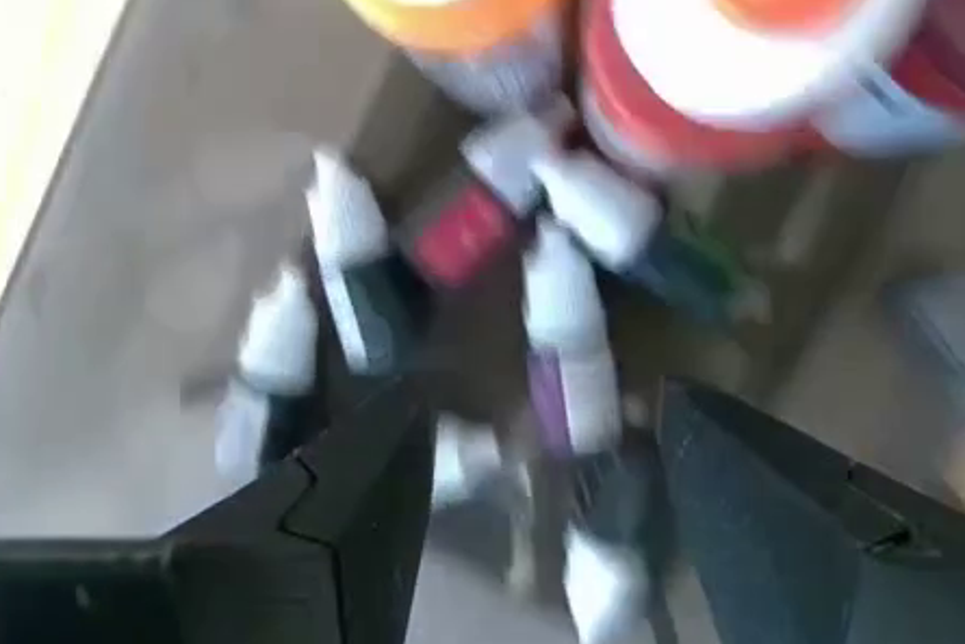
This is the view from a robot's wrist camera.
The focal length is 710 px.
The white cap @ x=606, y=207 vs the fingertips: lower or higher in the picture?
higher
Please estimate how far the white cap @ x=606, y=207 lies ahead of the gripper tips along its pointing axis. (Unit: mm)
about 43 millimetres
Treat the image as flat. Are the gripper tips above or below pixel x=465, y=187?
below
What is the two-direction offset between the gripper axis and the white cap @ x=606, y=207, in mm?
12 millimetres to the right / 22 millimetres up
